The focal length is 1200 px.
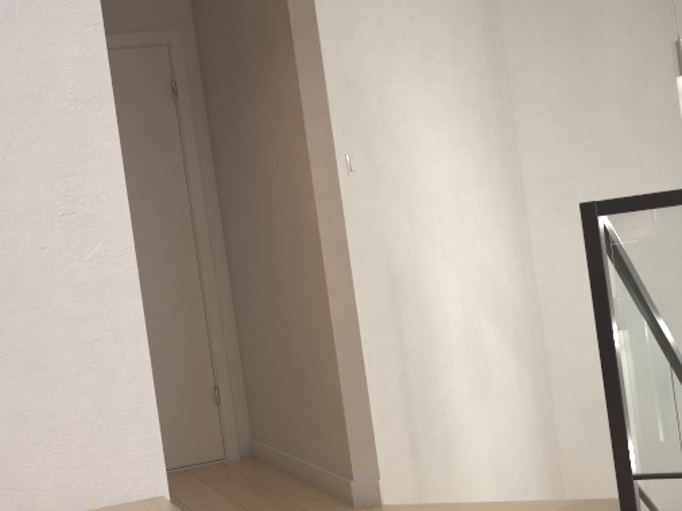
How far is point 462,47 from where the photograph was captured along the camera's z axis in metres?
5.82

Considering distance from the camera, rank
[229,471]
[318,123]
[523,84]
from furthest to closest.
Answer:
[523,84]
[229,471]
[318,123]

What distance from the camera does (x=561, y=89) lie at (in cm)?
653

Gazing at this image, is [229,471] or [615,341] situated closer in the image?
[615,341]

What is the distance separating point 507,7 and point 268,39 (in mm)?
2131

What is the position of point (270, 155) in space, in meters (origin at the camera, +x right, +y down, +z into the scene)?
(-0.29, -0.41, 4.93)

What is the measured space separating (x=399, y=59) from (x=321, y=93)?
30.3 inches

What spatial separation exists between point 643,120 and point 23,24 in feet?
19.4

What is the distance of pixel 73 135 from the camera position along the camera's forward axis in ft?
3.79

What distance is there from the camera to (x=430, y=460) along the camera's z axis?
4857mm

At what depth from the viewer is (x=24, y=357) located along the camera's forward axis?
3.71ft

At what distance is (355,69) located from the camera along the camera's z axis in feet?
15.3

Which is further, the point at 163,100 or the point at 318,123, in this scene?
the point at 163,100

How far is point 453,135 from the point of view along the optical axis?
5553 mm

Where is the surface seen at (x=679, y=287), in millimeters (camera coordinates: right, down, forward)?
(1053, 101, 3732)

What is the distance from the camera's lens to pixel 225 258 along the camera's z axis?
5891 millimetres

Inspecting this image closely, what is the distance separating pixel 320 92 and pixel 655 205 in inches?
52.6

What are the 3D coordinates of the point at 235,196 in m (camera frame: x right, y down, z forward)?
(-0.49, -0.28, 5.57)

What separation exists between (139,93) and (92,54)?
471 centimetres

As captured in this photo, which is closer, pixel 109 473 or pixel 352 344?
pixel 109 473

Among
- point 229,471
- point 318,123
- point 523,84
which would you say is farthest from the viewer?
point 523,84

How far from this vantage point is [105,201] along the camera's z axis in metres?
1.16

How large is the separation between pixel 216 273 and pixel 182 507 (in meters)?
1.38
